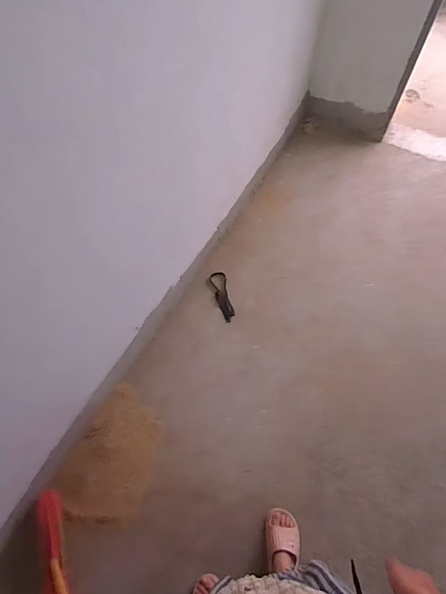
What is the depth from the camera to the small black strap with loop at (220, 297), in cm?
188.8
